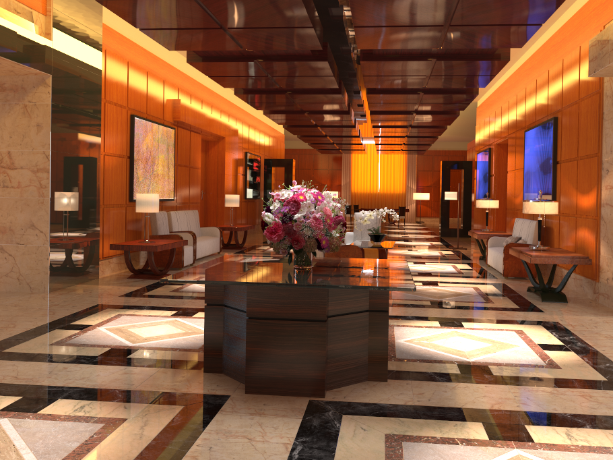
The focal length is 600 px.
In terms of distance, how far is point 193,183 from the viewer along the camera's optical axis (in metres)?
13.3

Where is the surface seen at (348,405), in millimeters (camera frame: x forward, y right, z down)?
(3721, 260, 1077)

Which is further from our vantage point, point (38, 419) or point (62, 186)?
point (62, 186)

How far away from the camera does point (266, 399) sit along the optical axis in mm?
3818

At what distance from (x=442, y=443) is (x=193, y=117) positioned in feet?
34.9

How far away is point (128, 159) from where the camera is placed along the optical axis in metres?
9.93

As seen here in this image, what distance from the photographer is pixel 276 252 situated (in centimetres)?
437

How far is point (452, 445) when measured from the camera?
315cm

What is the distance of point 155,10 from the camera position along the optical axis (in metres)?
6.48

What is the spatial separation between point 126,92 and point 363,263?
651cm

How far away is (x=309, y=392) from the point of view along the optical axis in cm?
386

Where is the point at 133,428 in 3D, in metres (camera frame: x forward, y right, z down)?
(3.34, -0.94, 1.08)

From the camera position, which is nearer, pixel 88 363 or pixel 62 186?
pixel 88 363

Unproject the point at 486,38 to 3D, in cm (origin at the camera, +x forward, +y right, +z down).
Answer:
(730, 225, -238)

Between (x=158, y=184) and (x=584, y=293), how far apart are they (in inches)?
292

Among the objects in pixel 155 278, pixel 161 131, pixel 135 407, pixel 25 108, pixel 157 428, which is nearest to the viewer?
pixel 157 428

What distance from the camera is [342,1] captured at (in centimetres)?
865

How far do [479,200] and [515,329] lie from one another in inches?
252

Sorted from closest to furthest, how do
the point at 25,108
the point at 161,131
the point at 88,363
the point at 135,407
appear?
the point at 135,407, the point at 88,363, the point at 25,108, the point at 161,131

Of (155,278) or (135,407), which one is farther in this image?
(155,278)

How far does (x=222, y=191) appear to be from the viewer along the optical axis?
15.4 m

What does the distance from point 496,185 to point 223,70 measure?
25.9 feet

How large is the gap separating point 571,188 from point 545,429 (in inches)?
233
